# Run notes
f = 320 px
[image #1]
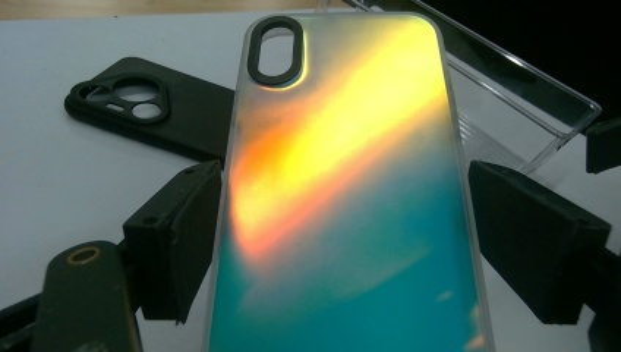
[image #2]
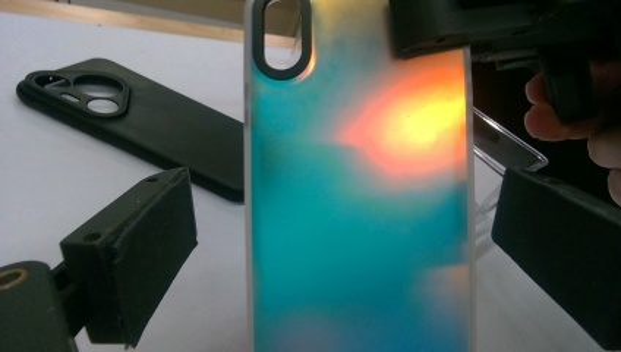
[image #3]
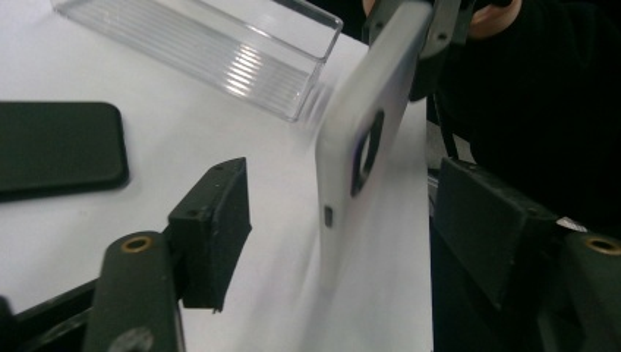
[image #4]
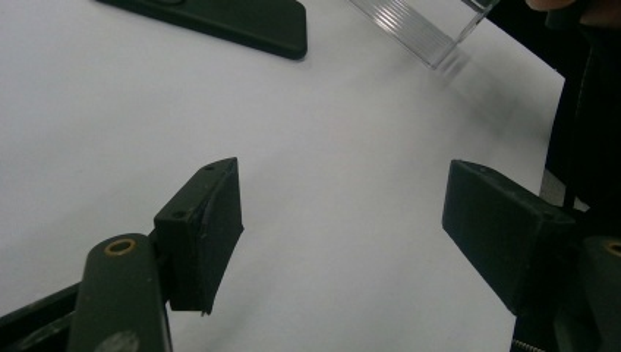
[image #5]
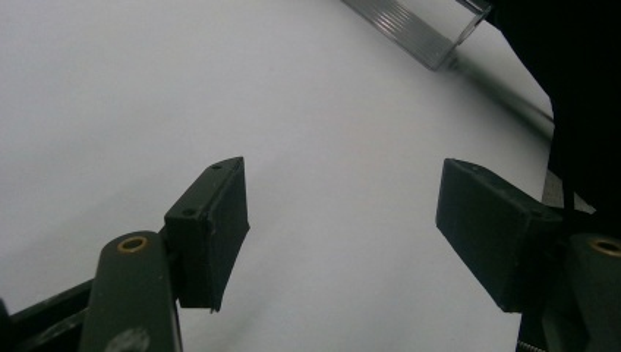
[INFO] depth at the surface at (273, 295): 16.0 cm
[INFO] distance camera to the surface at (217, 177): 8.8 cm
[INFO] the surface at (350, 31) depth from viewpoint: 32.5 cm
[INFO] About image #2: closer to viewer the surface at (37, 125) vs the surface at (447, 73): the surface at (447, 73)
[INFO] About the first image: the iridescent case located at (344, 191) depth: 7.9 cm
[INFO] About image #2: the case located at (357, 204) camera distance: 9.8 cm
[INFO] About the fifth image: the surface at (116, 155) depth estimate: 17.0 cm
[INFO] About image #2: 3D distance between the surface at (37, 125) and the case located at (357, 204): 20.4 cm
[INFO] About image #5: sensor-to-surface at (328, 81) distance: 26.8 cm
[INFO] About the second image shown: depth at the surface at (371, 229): 9.9 cm
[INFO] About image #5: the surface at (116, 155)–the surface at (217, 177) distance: 11.4 cm
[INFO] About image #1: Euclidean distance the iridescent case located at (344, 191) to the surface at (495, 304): 16.7 cm
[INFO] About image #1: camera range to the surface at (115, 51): 26.4 cm
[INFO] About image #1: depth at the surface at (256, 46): 9.8 cm
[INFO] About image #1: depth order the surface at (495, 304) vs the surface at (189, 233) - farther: the surface at (495, 304)
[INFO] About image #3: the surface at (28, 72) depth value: 24.0 cm
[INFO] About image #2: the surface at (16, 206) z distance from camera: 15.0 cm
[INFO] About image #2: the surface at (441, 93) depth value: 9.9 cm
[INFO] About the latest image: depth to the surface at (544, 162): 32.3 cm
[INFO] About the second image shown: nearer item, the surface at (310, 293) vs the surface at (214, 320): the surface at (310, 293)
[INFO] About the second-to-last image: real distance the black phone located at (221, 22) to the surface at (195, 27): 2.0 cm
